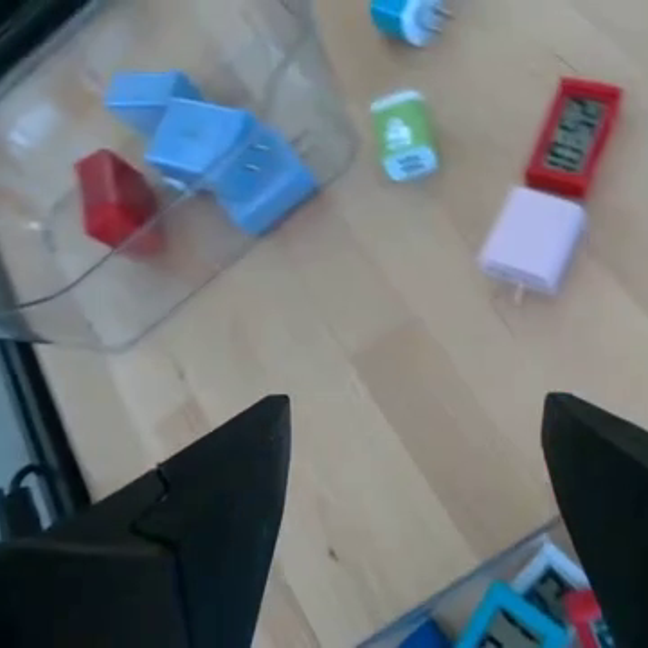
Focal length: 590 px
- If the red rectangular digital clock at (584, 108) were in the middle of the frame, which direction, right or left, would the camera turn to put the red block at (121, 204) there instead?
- Left
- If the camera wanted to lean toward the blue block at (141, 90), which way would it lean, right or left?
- Left
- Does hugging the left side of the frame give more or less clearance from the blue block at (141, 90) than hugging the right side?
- Less
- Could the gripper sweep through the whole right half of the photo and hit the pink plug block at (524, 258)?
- Yes
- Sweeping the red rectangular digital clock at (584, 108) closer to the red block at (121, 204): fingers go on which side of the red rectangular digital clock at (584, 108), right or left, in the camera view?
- Right
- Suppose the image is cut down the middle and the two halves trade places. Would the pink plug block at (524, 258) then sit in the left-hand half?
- Yes
